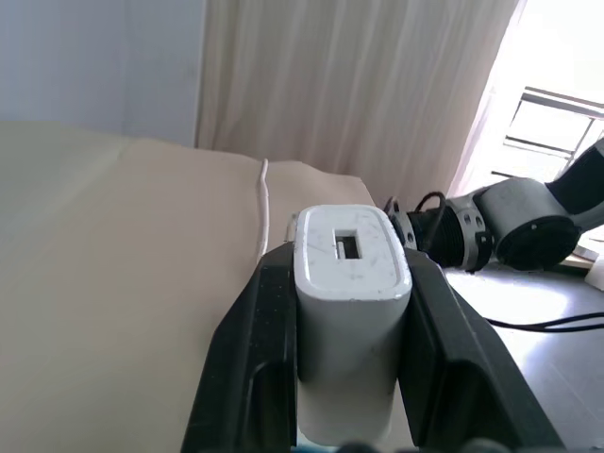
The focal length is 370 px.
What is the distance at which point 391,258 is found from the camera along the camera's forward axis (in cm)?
7.4

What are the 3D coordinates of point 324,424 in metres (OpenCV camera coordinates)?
(0.005, 0.044, 0.082)

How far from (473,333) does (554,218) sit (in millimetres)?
280

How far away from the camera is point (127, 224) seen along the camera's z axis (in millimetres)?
408

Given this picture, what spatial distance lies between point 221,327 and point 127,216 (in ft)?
1.32

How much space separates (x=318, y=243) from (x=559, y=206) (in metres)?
0.29

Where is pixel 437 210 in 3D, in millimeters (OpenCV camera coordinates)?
(116, -14, 320)

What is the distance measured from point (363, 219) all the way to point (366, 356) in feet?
0.10

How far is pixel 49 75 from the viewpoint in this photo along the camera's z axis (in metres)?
0.89

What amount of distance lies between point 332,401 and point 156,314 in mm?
253

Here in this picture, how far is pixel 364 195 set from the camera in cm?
64.3

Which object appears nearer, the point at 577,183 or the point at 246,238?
the point at 577,183

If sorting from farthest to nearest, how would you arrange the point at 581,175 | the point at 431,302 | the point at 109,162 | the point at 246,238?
the point at 109,162, the point at 246,238, the point at 581,175, the point at 431,302

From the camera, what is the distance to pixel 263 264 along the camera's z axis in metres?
0.08

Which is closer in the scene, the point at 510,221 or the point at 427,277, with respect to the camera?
the point at 427,277

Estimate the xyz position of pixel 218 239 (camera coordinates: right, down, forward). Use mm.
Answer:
(-93, 13, 416)

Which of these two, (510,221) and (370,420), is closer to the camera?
(370,420)

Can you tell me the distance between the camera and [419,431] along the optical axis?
65 mm

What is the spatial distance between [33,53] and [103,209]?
2.167 ft

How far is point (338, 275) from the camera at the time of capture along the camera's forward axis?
6.9cm

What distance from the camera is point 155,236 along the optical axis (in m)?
0.40

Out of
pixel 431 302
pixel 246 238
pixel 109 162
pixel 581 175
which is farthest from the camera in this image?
pixel 109 162

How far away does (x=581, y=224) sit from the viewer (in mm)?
295
